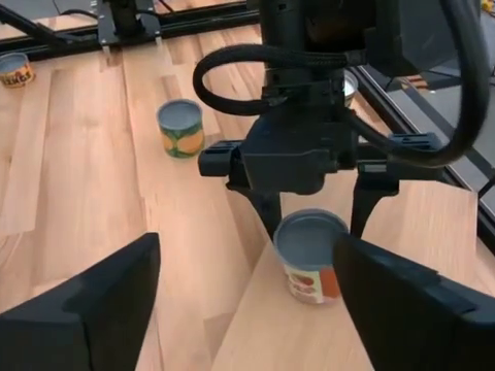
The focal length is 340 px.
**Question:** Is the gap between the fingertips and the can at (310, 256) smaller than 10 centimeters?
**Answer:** no

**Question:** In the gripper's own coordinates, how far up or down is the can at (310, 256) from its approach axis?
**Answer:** 10.0 centimeters down

